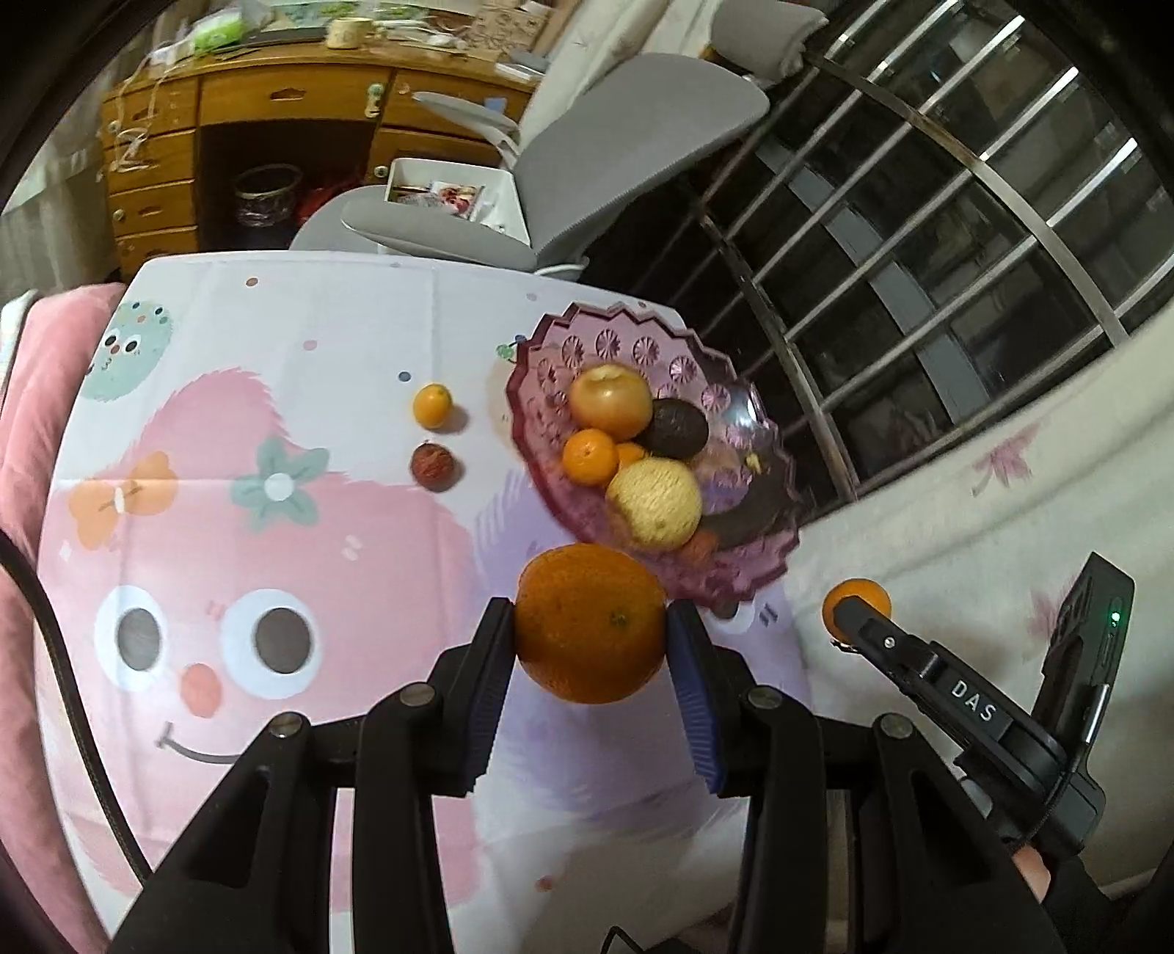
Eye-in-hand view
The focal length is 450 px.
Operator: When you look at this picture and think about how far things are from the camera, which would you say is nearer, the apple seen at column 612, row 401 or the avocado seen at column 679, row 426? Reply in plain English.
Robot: Of the avocado seen at column 679, row 426 and the apple seen at column 612, row 401, the one nearer the lens is the apple.
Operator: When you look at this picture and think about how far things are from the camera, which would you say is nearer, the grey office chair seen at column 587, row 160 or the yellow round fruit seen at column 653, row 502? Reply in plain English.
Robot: Of the yellow round fruit seen at column 653, row 502 and the grey office chair seen at column 587, row 160, the one nearer the lens is the yellow round fruit.
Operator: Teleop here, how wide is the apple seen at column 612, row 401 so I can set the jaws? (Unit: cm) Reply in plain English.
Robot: The breadth of the apple seen at column 612, row 401 is about 7 centimetres.
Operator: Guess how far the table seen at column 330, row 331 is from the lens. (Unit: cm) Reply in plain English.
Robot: The table seen at column 330, row 331 has a depth from the camera of 32 centimetres.
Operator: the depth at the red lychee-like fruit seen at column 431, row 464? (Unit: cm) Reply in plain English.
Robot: The red lychee-like fruit seen at column 431, row 464 appears at a camera distance of 29 centimetres.
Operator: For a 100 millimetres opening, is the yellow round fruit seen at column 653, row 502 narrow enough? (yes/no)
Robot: Yes
